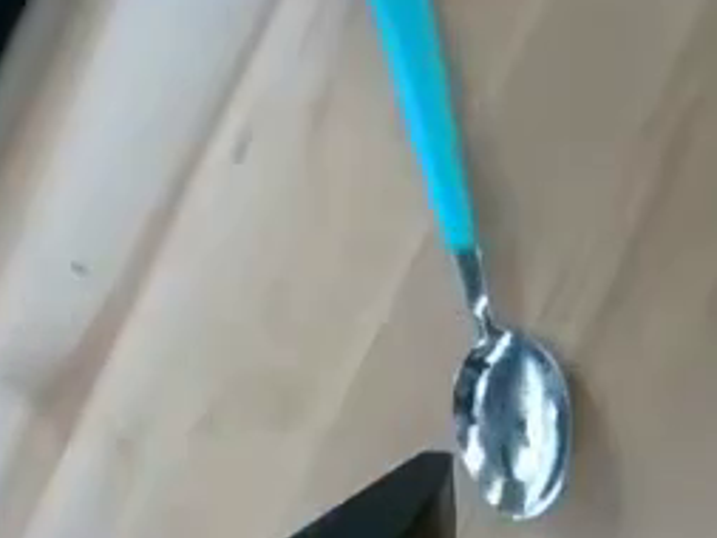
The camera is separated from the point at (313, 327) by 32 centimetres.
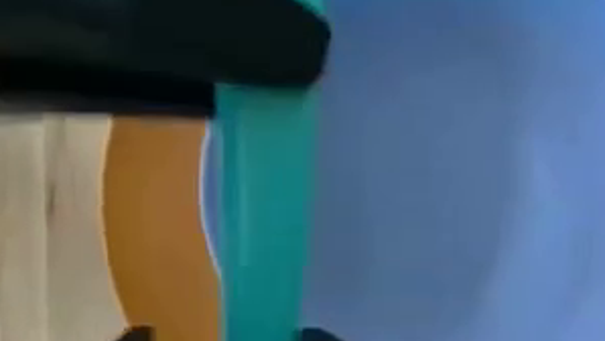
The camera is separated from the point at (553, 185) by 26 centimetres.
